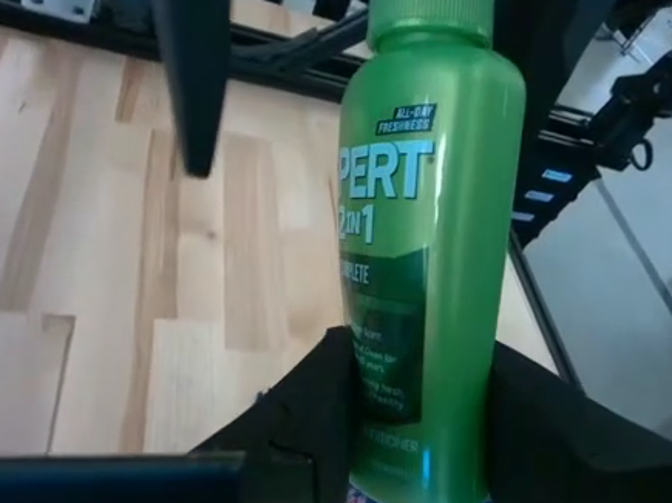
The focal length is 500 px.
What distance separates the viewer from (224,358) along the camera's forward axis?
0.321 meters

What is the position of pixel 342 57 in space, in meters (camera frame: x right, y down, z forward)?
(0.007, -0.204, 0.531)

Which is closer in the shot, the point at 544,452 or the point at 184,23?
the point at 544,452

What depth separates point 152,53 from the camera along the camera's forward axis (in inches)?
18.66

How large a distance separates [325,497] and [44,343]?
0.279 metres

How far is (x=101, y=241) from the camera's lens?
0.343 metres

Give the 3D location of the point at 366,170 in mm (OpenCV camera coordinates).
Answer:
(5, -14, 86)

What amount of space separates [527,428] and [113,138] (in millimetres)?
407

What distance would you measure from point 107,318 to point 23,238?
77mm

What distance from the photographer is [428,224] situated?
81mm

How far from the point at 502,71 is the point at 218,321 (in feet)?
0.937

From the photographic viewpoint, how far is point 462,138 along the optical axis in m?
0.079

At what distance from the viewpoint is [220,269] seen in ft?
1.181

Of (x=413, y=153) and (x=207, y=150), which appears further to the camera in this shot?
(x=207, y=150)

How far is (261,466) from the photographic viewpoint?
0.135 feet

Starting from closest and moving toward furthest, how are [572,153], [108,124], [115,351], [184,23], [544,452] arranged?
1. [544,452]
2. [184,23]
3. [115,351]
4. [108,124]
5. [572,153]

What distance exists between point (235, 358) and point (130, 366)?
0.061 m

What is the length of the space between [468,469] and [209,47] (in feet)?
0.313

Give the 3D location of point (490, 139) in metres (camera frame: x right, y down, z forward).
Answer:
(0.025, -0.018, 0.080)

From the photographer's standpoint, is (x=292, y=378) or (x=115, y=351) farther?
(x=115, y=351)

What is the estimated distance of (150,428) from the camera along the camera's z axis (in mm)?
282

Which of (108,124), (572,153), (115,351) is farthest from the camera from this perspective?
(572,153)

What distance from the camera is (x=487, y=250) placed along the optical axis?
82 mm
